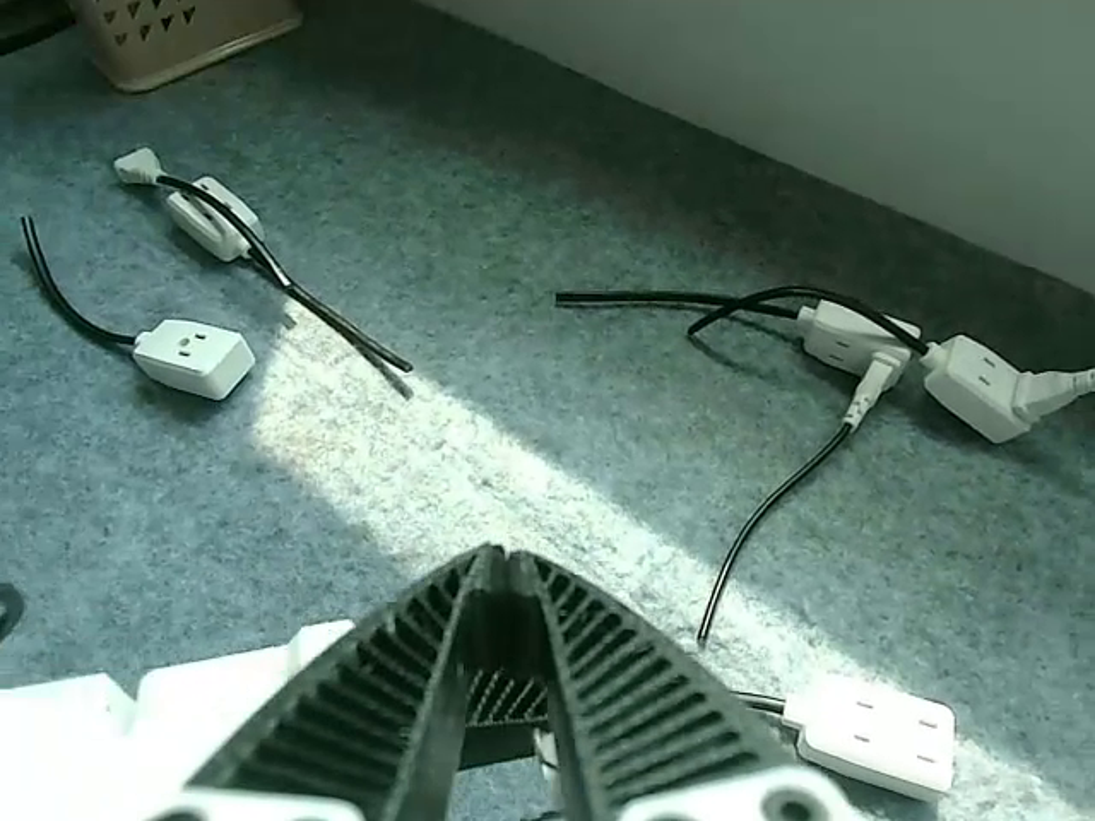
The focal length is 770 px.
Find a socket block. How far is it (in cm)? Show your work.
Pixel: (873, 731)
Endpoints: (857, 778), (886, 685)
Apparent size = √((886 − 857)² + (778 − 685)²) = 97 px
True size ≈ 3.4 cm
Depth = focal length × true size / apparent size = 770 × 3.4 / 97 = 27.0 cm
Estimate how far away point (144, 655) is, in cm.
30.2
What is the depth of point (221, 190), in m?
0.45
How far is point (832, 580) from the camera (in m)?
0.33
